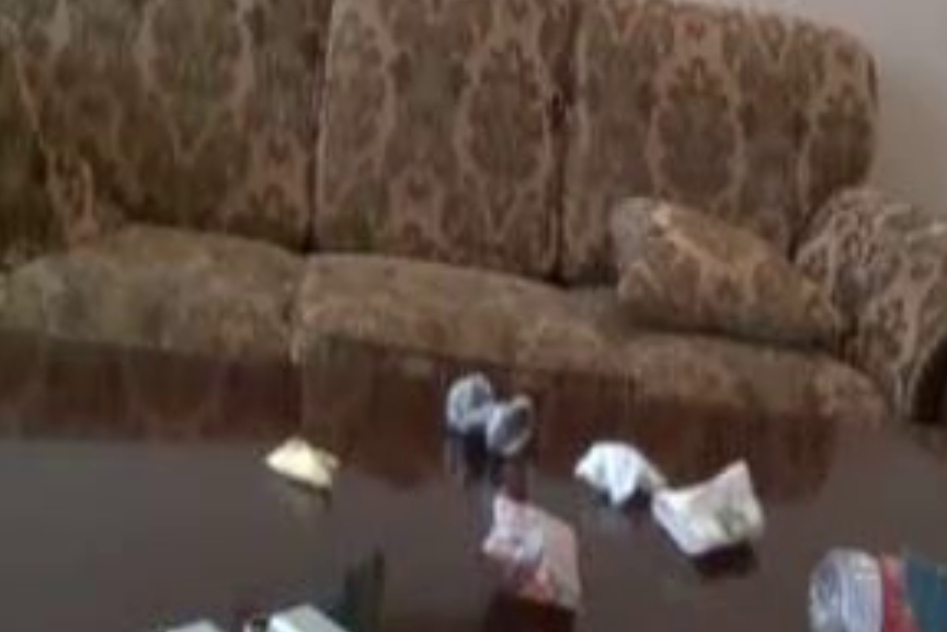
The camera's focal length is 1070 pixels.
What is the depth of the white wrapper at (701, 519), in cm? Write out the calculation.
True span ≈ 8.8 cm
Edge pixels: (668, 533), (753, 499)
Apparent span = √((753 − 668)² + (533 − 499)²) = 92 px
Distance from the camera = focal length × true span / apparent span = 1070 × 8.8 / 92 = 102.3 cm
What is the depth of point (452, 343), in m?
1.779
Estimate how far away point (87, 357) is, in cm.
126.2
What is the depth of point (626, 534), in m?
1.046
